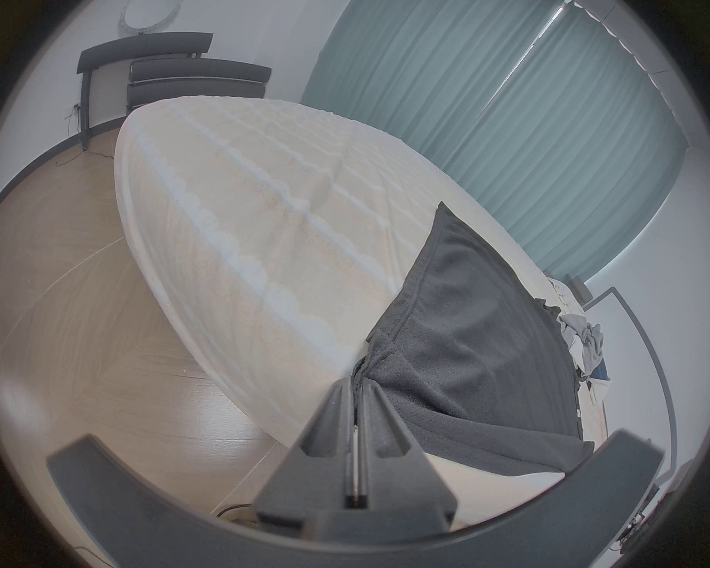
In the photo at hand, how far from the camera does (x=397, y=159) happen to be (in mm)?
509

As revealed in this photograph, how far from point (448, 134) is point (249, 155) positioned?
66.08 inches

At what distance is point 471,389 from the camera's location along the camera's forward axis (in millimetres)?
131

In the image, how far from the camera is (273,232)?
0.134 meters

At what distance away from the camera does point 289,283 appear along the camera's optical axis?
0.388 ft

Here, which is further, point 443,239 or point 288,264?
point 443,239

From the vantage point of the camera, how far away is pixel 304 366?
101 millimetres

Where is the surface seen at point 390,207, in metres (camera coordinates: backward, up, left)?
(-0.253, 0.107, -0.051)

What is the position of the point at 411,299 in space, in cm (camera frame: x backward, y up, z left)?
(-14.9, -1.2, -4.5)

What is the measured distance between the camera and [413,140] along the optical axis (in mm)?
1330

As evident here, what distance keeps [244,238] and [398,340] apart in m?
0.126

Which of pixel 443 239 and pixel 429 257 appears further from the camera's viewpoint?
pixel 443 239

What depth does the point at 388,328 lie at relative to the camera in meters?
0.126

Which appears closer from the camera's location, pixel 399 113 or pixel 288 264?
pixel 288 264

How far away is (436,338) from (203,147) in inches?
11.92

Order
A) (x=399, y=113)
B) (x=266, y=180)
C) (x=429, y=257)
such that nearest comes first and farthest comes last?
(x=266, y=180), (x=429, y=257), (x=399, y=113)

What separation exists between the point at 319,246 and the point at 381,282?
0.057 metres

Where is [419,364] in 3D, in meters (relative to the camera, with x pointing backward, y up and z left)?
(-0.122, -0.054, -0.045)

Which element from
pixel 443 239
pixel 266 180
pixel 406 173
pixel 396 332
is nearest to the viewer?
pixel 396 332

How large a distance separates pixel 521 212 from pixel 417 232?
1.642 m

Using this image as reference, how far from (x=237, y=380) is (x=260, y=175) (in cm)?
19.0

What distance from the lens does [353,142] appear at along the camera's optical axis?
16.06 inches

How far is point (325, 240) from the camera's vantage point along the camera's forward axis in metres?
0.154
